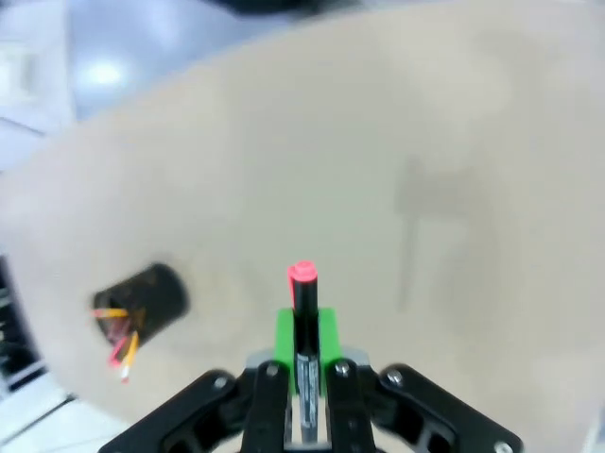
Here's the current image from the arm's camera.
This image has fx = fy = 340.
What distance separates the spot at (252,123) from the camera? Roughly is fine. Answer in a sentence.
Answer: The range from the camera to the spot at (252,123) is 32cm.
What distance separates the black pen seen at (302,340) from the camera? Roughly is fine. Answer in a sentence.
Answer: The range from the camera to the black pen seen at (302,340) is 14cm.
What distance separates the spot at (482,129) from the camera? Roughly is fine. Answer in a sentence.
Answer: The range from the camera to the spot at (482,129) is 25cm.
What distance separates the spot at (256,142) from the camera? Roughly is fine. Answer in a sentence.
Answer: The range from the camera to the spot at (256,142) is 33cm.
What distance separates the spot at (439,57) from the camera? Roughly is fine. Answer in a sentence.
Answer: The range from the camera to the spot at (439,57) is 24cm.
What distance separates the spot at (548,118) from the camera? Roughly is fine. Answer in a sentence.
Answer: The range from the camera to the spot at (548,118) is 22cm.
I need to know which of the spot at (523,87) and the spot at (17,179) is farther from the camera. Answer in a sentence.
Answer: Depth comparison of the spot at (523,87) and the spot at (17,179): the farther is the spot at (17,179).
